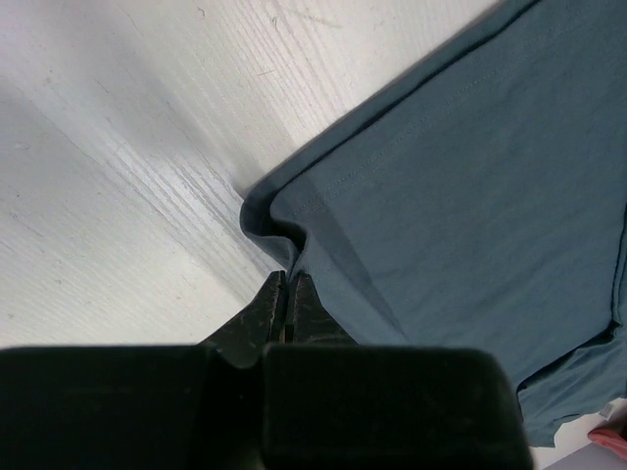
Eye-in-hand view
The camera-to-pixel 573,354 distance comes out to 40.1 cm.
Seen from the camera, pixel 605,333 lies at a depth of 39.9 cm.
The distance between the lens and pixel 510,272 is 27.6 cm.
